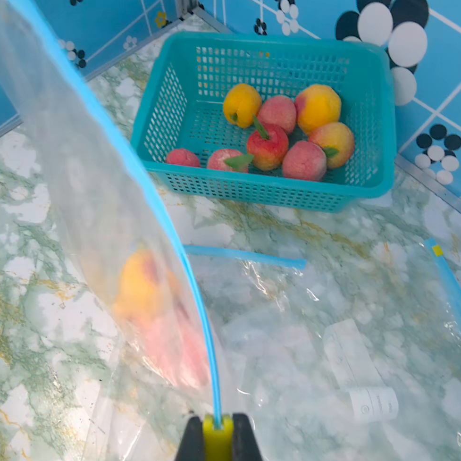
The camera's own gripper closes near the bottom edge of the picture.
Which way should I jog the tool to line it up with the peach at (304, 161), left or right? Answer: right
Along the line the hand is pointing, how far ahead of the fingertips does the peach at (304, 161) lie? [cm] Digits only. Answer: 40.0
